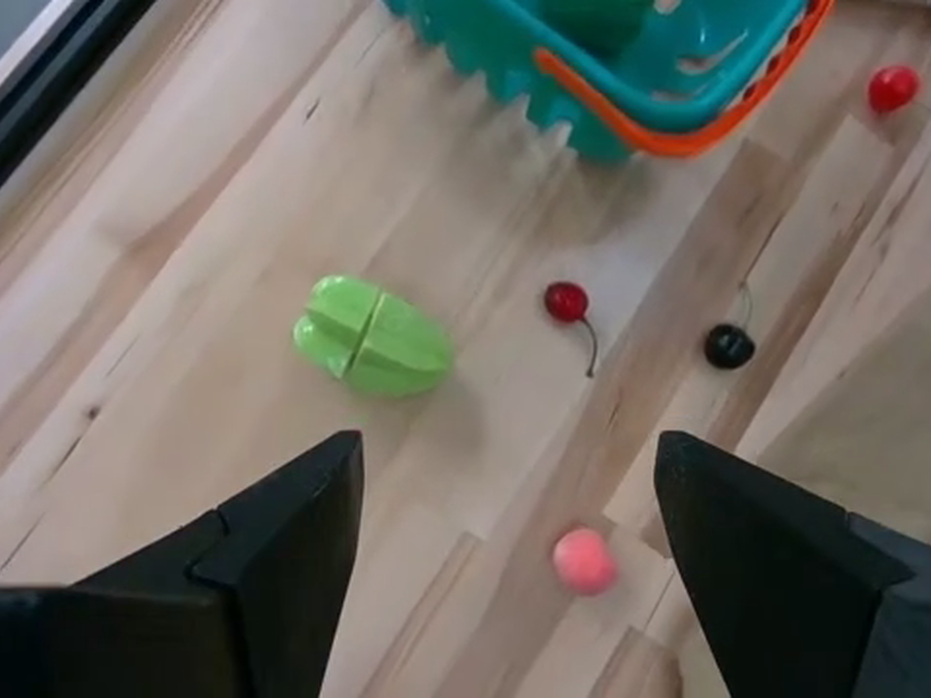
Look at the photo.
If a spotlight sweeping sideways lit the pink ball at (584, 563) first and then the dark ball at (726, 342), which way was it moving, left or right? right
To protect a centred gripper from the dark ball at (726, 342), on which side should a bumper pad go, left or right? right
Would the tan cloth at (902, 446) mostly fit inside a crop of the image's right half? yes
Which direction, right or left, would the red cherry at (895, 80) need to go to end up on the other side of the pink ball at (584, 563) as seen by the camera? left
